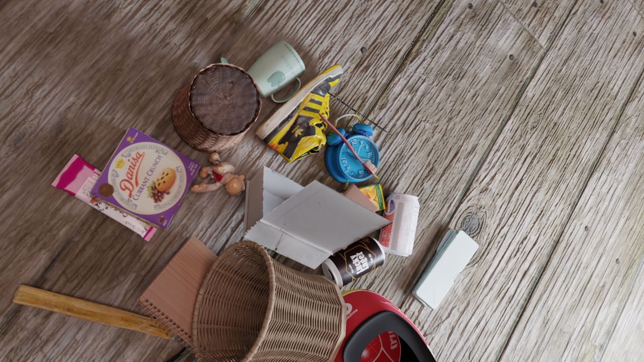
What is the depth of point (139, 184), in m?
0.842
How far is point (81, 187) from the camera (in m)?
0.852
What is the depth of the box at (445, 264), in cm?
111.4
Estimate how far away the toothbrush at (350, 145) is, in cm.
96.3
